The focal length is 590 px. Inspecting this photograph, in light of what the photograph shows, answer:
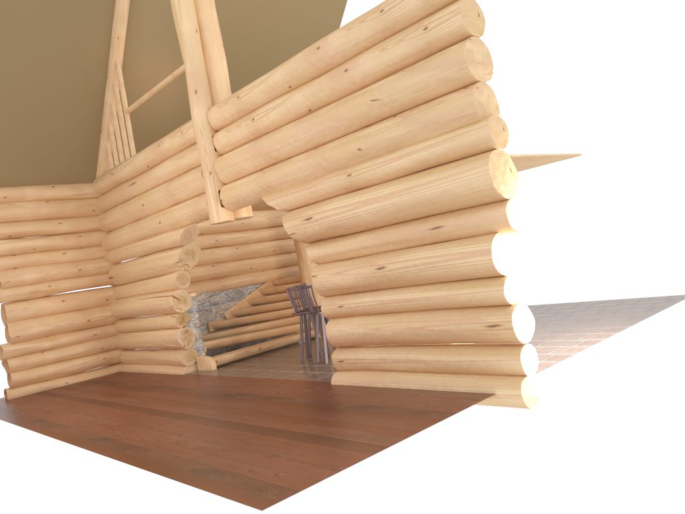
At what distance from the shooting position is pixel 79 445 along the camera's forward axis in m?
7.04

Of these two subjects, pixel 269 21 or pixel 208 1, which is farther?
pixel 269 21

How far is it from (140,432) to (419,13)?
5852 millimetres

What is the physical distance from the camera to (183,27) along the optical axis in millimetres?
9761

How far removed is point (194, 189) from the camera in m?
10.3

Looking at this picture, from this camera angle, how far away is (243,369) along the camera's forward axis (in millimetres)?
10757

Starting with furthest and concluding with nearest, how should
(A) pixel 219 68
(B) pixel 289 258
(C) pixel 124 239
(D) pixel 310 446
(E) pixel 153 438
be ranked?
(B) pixel 289 258 → (C) pixel 124 239 → (A) pixel 219 68 → (E) pixel 153 438 → (D) pixel 310 446

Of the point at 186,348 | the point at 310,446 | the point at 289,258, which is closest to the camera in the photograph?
the point at 310,446

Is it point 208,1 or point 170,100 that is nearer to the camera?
point 208,1

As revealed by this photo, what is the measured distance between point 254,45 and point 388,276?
31.2ft

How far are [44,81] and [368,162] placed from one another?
320 inches

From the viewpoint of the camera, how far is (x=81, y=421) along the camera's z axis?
8.46 meters

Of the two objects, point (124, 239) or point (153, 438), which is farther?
point (124, 239)

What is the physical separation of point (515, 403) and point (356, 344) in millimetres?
2405

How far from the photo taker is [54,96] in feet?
39.9

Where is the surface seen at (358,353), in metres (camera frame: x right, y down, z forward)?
(0.21, 1.25, 7.70)

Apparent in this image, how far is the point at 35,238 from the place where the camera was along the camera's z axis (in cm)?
1272

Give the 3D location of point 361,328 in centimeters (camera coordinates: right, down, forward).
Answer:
(24, 91, 755)

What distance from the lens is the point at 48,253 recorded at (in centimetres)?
1291

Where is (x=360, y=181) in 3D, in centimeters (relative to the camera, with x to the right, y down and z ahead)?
(22, -94, 735)

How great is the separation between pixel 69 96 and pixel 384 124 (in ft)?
27.5

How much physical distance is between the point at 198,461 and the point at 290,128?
4559 millimetres

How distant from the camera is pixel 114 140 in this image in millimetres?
13065
